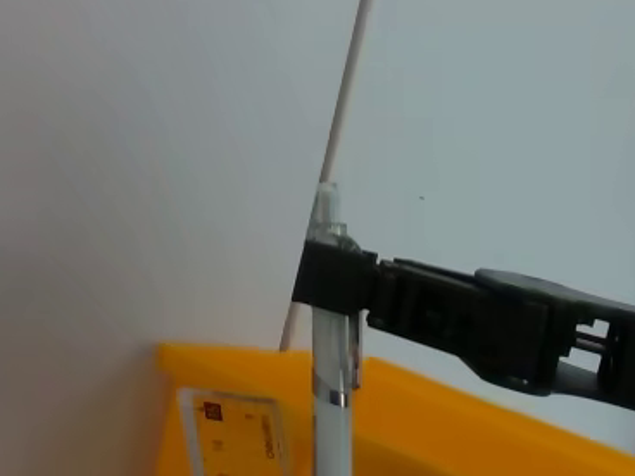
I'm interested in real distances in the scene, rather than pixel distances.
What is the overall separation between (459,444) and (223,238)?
14.9 centimetres

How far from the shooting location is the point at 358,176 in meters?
0.534

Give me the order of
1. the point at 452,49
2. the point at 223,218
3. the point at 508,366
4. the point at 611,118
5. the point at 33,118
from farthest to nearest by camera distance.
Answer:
the point at 611,118
the point at 452,49
the point at 223,218
the point at 33,118
the point at 508,366

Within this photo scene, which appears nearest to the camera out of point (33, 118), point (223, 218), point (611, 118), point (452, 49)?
point (33, 118)

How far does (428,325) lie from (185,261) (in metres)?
0.222

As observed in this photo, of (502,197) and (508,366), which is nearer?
(508,366)

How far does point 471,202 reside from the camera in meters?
0.601

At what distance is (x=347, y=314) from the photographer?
0.915 feet

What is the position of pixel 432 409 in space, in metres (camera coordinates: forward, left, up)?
(0.515, -0.056, -0.084)

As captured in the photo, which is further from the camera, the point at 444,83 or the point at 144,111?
the point at 444,83

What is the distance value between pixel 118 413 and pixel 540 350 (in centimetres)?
25.9

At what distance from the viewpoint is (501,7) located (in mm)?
577

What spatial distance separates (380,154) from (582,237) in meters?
0.209

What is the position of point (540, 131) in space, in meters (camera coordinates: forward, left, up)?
(0.629, -0.135, 0.064)

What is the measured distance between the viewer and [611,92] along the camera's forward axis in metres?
0.669

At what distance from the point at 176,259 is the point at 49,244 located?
0.062 meters

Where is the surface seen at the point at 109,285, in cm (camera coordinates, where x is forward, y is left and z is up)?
(45.2, 8.8, -2.0)

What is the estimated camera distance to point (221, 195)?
479 millimetres

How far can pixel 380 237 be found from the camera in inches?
21.86

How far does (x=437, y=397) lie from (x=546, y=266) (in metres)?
0.186

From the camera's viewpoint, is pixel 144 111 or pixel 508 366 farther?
pixel 144 111

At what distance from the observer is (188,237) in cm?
47.3

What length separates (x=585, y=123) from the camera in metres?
0.658
